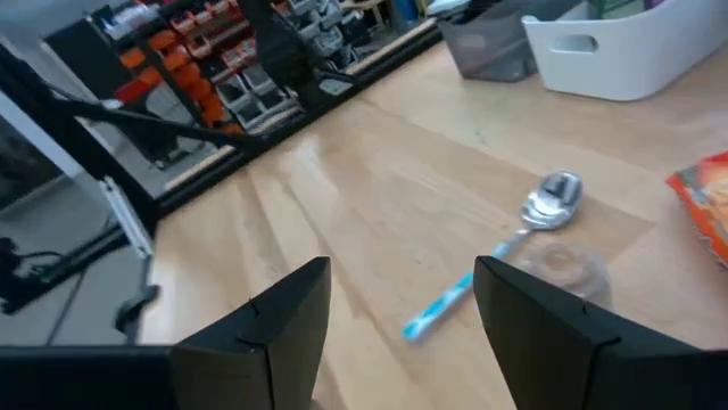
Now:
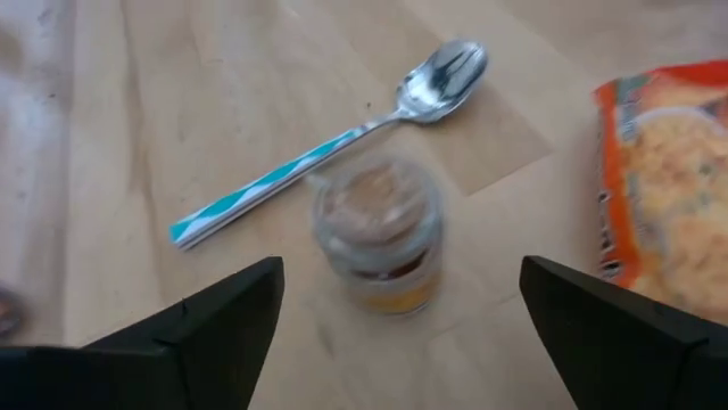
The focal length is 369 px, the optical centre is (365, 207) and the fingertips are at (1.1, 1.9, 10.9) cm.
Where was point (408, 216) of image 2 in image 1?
[588, 269]
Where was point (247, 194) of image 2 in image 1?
[448, 297]
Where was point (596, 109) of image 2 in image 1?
[673, 191]
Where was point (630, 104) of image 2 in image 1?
[694, 183]
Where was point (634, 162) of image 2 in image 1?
[715, 215]
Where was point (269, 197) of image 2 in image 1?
[461, 298]
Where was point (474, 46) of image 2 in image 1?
[568, 173]
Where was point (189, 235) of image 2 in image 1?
[420, 330]
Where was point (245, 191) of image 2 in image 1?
[445, 297]
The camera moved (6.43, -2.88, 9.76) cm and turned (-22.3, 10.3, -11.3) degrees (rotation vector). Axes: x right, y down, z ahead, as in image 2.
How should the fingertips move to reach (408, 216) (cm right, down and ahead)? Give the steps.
In image 1: (588, 269)
Lens distortion: small
With the camera's turn undone = (588, 269) rotated by (22.3, -10.3, 11.3) degrees = (503, 158)
Shift in x = 503 − 408 = 95 px
Pixels from centre = 503 − 365 = 138 px
Depth = (focal length × move right − pixels from centre × move ahead) ÷ shift = (369 × 6.43 − 138 × 9.76) ÷ 95 = (2372.67 − 1346.88) ÷ 95 = 1025.79 ÷ 95 = 10.8 cm
Right of the camera = (x − centre x) × depth ÷ focal length = (408 − 365) × 10.8 ÷ 369 = 1.3 cm
Down from the camera = (y − centre y) × depth ÷ focal length = (216 − 207) × 10.8 ÷ 369 = 0.3 cm
Offset = (right, down, depth) − fingertips = (1.3, 0.3, 10.8) − (1.1, 1.9, 10.9) = (0.2, -1.6, -0.1) cm
Would the fingertips close on that exact spot? maybe
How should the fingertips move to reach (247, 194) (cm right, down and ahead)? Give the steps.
In image 1: (448, 297)
Lens distortion: small
With the camera's turn undone = (448, 297) rotated by (22.3, -10.3, 11.3) degrees = (374, 159)
Shift in x = 374 − 247 = 127 px
Pixels from centre = 374 − 365 = 9 px
Depth = (focal length × move right − pixels from centre × move ahead) ÷ shift = (369 × 6.43 − 9 × 9.76) ÷ 127 = (2372.67 − 87.84) ÷ 127 = 2284.83 ÷ 127 = 18.0 cm
Right of the camera = (x − centre x) × depth ÷ focal length = (247 − 365) × 18.0 ÷ 369 = -5.8 cm
Down from the camera = (y − centre y) × depth ÷ focal length = (194 − 207) × 18.0 ÷ 369 = -0.6 cm
Offset = (right, down, depth) − fingertips = (-5.8, -0.6, 18.0) − (1.1, 1.9, 10.9) = (-6.9, -2.5, 7.1) cm
Would the fingertips close on that exact spot? no
